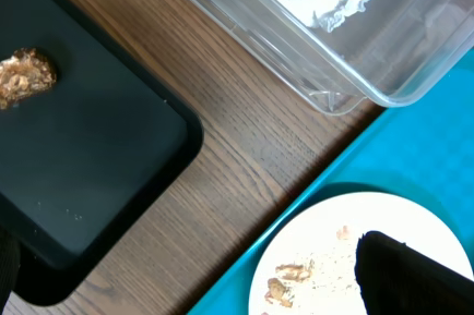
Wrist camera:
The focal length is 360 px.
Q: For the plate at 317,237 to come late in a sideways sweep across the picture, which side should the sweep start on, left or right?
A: Left.
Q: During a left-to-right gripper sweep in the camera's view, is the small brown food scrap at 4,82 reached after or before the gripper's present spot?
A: Before.
